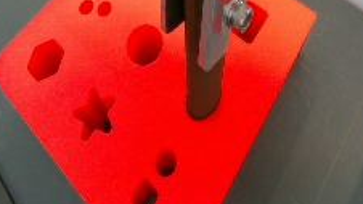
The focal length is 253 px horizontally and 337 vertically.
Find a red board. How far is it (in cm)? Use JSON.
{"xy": [225, 195], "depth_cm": 18.4}
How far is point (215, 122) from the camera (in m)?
0.205
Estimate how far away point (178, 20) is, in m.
0.147
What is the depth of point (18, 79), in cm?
23.2
